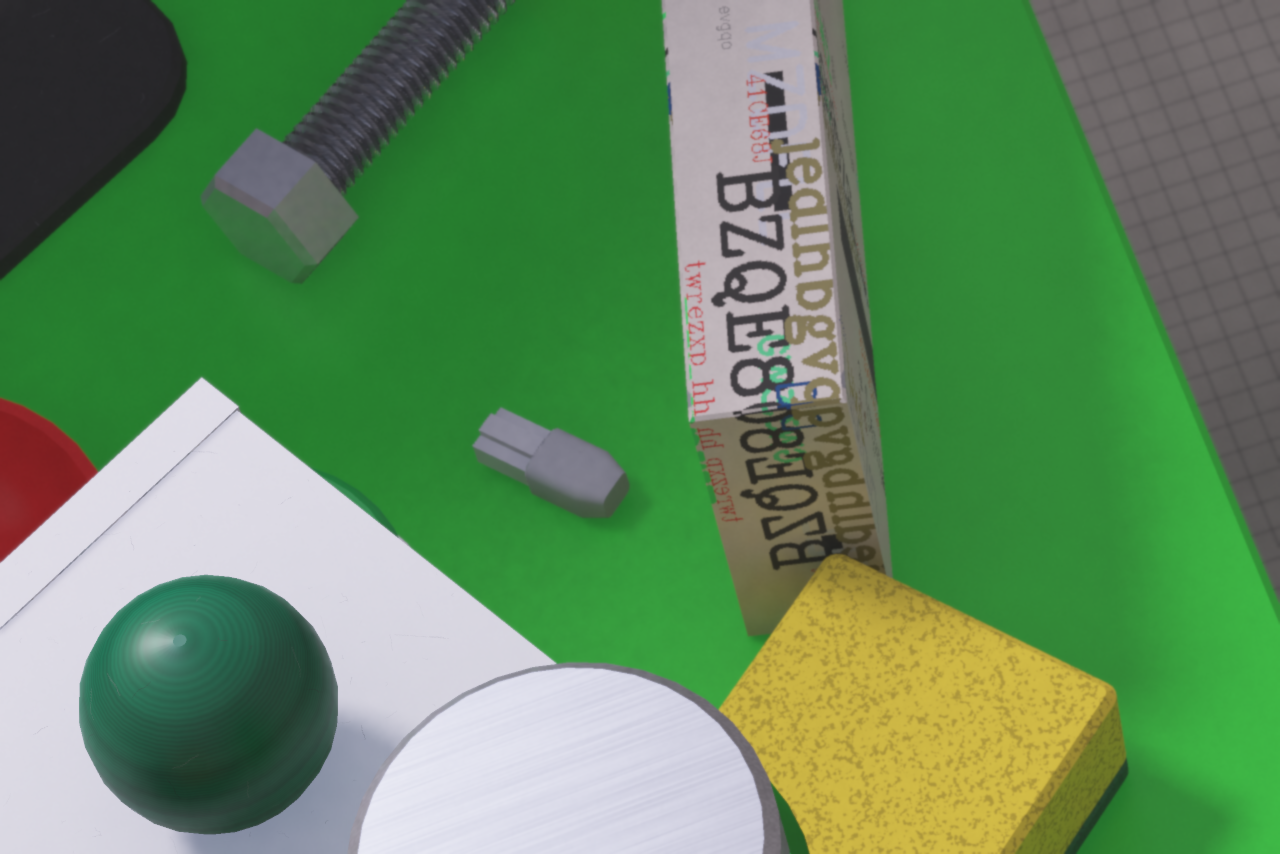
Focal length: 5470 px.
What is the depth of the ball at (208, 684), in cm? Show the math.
Physical size ≈ 3.9 cm
Edge pixels: (208, 575), (208, 834)
Size in the image = 834 - 575 = 259 px
Depth = focal length × physical size / size in the image = 5470 × 3.9 / 259 = 82.4 cm
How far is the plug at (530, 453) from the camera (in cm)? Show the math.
Physical size ≈ 3.7 cm
Edge pixels: (479, 429), (623, 498)
Size in the image = √((623 - 479)² + (498 - 429)²) = 160 px
Depth = focal length × physical size / size in the image = 5470 × 3.7 / 160 = 126.5 cm
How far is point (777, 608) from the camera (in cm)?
119.4
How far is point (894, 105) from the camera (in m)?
1.274
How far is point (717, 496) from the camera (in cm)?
115.3
